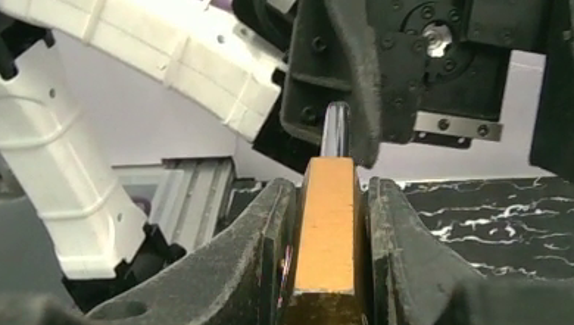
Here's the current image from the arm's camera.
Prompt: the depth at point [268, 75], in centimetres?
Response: 38.0

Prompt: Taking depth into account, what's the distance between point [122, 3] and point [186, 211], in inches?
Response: 18.4

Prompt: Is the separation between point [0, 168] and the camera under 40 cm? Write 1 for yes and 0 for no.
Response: 0

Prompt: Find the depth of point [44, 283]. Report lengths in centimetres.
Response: 75.8

